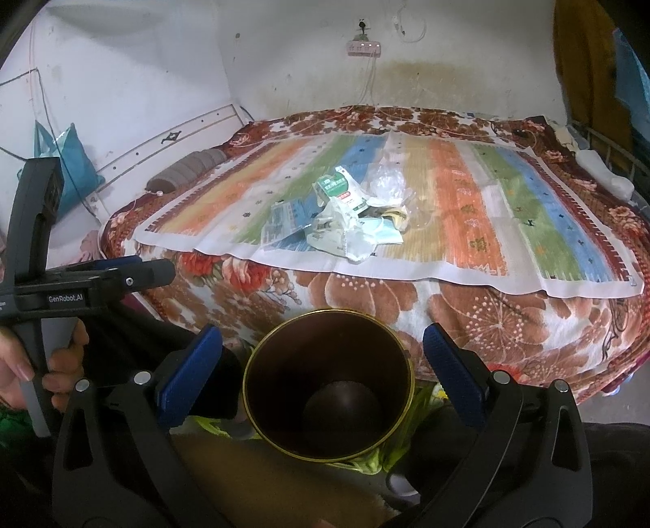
Give me the depth of pixel 404,153. Report lengths in inches. Tell me briefly.

From the viewpoint of this photo, pixel 404,153 is 29.7in away.

please estimate depth for pixel 159,111
Report lengths in inches. Tell me briefly.

The camera sees pixel 159,111 at a depth of 38.5in.

How much distance lies between pixel 255,402 and pixel 287,355, point to point? Report lengths in inches. Tell me briefly.

A string stretched from pixel 255,402 to pixel 287,355 would measure 4.8in.

Compute the depth difference, pixel 134,187 minus pixel 287,355. Report lengths in inches. Tell me briefly.

Pixel 134,187 sits deeper in the scene than pixel 287,355, by 19.3in.

please estimate depth for pixel 255,402
Report lengths in inches. Tell me briefly.

From the viewpoint of this photo, pixel 255,402 is 12.5in away.

distance from camera to pixel 230,137? Report lengths in inches. Tell me briefly.

The camera is separated from pixel 230,137 by 56.4in.

